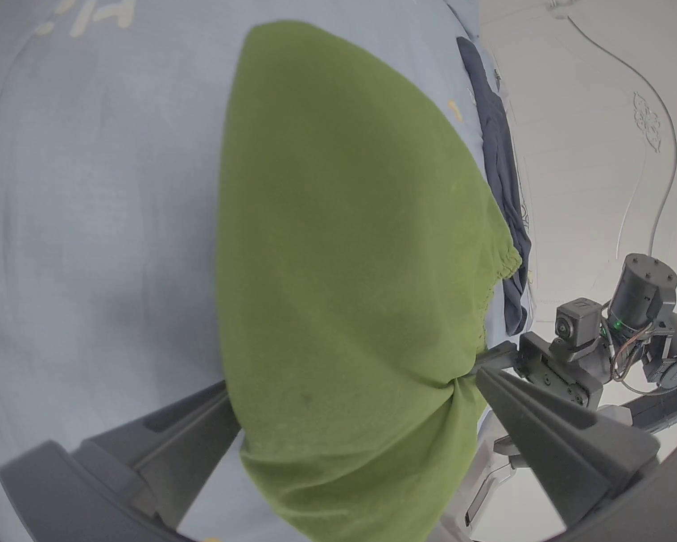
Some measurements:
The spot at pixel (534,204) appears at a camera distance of 61 centimetres.
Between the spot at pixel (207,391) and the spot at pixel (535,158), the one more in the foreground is the spot at pixel (207,391).
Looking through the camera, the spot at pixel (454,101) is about 26 centimetres away.
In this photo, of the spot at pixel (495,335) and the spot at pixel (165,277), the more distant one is the spot at pixel (495,335).
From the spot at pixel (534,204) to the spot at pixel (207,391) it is 94 centimetres.
